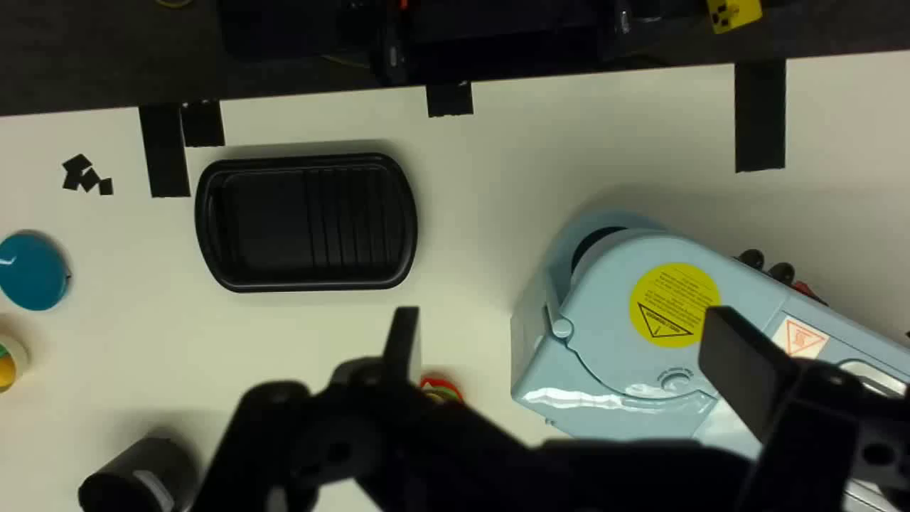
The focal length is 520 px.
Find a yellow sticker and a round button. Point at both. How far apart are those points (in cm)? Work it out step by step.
Yellow sticker: pixel (674, 294), depth: about 38.9 cm
Round button: pixel (33, 267), depth: about 66.4 cm
Offset in the image plane: about 70.2 cm
Depth offset = 66.4 - 38.9 = 27.5 cm
Total distance = sqrt(offset in the image plane^2 + depth offset^2) = sqrt(70.2^2 + 27.5^2) = 75.4 cm
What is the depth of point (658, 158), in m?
0.568
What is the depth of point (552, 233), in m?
0.598
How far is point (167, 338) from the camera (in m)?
0.678
